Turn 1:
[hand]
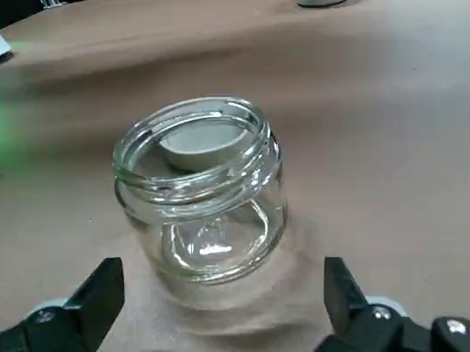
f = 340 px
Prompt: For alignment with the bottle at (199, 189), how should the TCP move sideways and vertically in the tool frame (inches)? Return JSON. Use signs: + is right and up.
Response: {"right_in": -0.4, "up_in": 1.4}

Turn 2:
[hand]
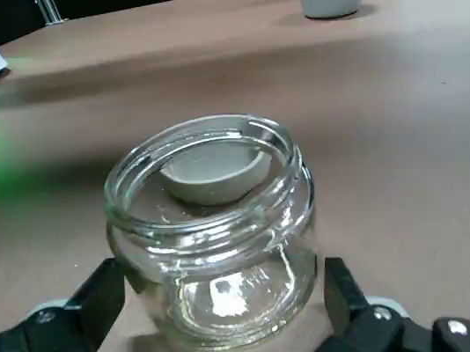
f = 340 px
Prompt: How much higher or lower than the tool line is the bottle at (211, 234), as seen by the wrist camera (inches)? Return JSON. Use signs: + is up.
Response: {"up_in": 1.1}

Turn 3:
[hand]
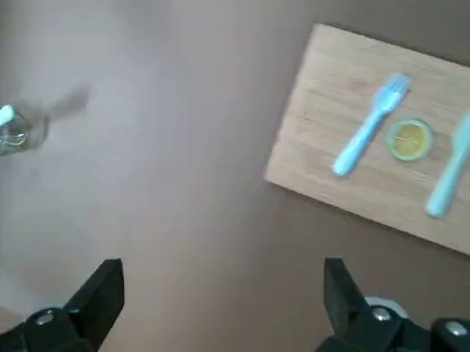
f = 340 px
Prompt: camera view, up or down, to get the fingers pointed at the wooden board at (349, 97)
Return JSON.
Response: {"estimate": "up"}

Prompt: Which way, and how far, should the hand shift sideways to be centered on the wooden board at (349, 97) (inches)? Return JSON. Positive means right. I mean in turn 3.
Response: {"right_in": 6.1}

